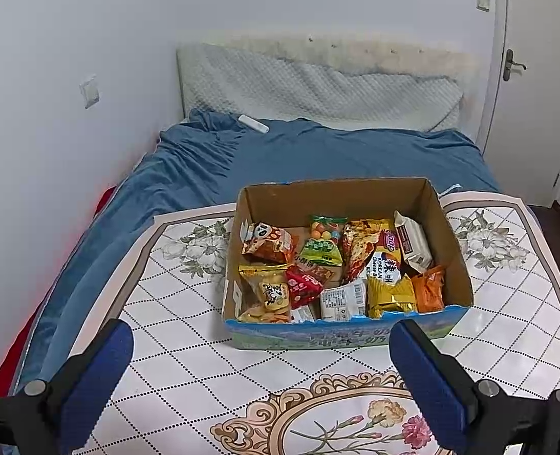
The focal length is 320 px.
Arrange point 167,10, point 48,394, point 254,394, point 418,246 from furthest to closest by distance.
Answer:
point 167,10 → point 418,246 → point 254,394 → point 48,394

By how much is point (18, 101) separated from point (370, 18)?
1.49 meters

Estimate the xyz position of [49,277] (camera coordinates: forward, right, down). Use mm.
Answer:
(716, -659, 143)

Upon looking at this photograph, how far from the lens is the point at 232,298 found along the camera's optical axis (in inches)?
16.61

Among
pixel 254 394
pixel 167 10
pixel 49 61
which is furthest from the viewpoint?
pixel 167 10

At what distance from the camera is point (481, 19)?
43.91 inches

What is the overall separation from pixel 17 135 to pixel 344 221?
806 mm

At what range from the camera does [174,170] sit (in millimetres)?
1130

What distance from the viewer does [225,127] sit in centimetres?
146.6

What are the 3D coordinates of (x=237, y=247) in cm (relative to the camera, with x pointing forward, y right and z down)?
(48.0, -6.6, 3.1)

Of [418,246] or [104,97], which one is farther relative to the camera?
[104,97]

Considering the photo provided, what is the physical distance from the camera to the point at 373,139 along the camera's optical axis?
4.489ft

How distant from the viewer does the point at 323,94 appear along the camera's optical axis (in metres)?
1.44

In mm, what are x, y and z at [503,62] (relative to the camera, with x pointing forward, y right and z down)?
(1236, 1266, -917)

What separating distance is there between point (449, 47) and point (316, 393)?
1.68 meters

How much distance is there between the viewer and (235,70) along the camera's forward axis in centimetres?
142.2

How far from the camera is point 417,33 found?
4.086 feet

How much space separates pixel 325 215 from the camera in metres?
0.57

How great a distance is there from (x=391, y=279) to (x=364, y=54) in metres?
1.27

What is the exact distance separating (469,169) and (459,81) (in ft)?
1.80

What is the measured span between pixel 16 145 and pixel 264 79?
3.865 feet

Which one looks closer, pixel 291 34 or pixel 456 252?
pixel 456 252

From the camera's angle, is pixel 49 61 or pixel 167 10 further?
pixel 167 10
